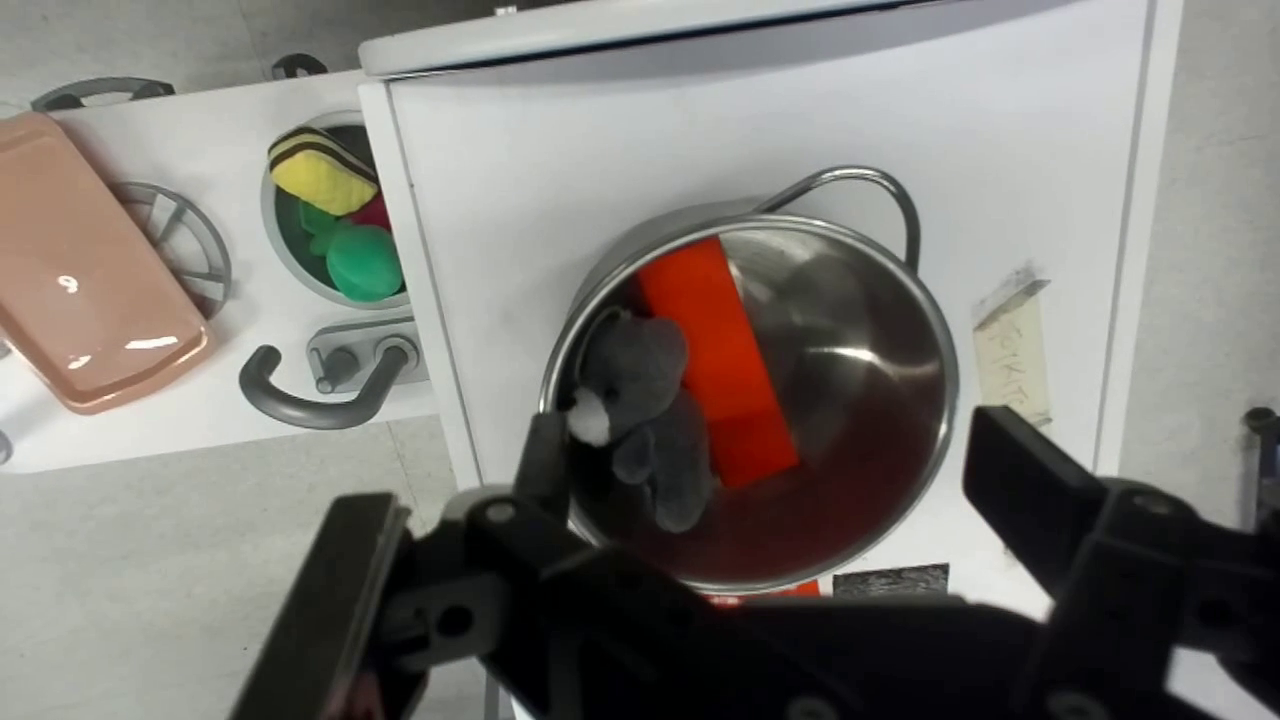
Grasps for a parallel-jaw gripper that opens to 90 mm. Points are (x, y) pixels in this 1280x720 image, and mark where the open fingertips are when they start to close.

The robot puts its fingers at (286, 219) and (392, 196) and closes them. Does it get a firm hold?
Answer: No

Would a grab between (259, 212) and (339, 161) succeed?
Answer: No

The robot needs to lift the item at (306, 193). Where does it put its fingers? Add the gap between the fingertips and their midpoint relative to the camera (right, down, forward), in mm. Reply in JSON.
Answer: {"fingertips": [[280, 196], [374, 144]], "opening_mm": 89, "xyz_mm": [-250, -152, 589]}

